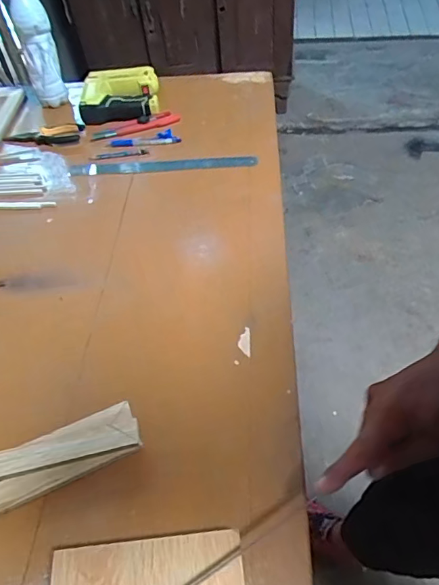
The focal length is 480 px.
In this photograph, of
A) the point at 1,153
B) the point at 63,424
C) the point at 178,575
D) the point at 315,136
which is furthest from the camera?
the point at 315,136

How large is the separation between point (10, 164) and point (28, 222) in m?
0.18

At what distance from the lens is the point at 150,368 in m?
0.55

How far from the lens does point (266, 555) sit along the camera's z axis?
429 mm

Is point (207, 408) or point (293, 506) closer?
point (293, 506)

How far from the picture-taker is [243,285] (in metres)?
0.62

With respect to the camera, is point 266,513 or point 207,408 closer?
point 266,513

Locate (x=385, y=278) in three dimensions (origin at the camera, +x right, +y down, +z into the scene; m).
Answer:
(0.572, -0.047, 1.649)

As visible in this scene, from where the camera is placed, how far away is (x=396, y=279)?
1641 mm

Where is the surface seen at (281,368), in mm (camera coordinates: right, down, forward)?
(72, 87, 552)

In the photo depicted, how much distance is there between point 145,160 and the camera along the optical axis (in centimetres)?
80.9

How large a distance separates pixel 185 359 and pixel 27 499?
212 millimetres

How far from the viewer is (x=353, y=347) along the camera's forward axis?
146.8cm

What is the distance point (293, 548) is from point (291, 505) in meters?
0.04

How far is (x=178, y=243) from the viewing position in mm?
675

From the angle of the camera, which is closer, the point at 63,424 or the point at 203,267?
the point at 63,424

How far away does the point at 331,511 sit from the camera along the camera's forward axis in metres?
1.11

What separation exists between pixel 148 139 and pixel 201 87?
6.63 inches

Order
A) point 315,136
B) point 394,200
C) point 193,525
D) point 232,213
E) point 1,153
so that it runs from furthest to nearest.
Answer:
point 315,136
point 394,200
point 1,153
point 232,213
point 193,525

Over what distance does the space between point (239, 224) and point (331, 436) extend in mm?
815

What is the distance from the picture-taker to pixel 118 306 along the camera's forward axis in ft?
1.94

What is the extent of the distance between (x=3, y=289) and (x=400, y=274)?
1.37 m

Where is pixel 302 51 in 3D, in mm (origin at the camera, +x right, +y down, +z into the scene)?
(458, -1342, 2606)
